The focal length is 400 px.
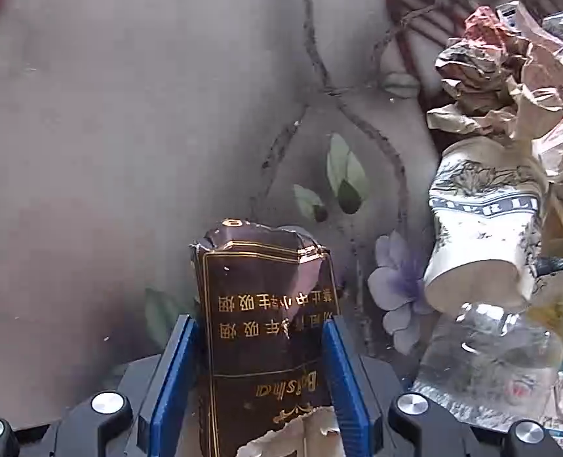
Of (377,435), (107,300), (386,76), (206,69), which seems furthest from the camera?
(386,76)

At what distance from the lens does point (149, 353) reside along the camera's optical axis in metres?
0.12

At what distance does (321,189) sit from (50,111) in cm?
10.7

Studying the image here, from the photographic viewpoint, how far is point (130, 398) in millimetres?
78

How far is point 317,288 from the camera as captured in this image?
0.12m

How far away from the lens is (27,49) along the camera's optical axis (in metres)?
0.12

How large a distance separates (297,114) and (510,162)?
0.11 m

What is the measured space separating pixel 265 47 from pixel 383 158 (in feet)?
0.23

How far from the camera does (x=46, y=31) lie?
0.393 ft

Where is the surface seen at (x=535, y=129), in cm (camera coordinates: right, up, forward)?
(12.0, 4.6, 15.8)

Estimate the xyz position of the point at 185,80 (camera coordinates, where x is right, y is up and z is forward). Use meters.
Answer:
(-0.036, 0.056, 0.142)

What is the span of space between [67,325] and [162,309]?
0.03 m

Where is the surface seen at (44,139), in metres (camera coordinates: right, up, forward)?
(-0.079, 0.030, 0.116)

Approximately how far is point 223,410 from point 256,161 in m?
0.09

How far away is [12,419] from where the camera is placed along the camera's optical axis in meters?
0.10

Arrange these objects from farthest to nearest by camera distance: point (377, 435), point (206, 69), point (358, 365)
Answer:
point (206, 69), point (358, 365), point (377, 435)

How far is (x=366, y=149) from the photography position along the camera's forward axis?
0.17 metres

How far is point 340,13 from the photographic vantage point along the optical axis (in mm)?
183

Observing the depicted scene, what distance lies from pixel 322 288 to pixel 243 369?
3.6 cm

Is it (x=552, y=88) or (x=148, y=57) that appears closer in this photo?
(x=148, y=57)

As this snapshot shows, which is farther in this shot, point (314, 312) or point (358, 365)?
point (314, 312)

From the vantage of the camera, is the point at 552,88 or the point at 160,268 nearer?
the point at 160,268

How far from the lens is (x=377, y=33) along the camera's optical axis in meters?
0.19
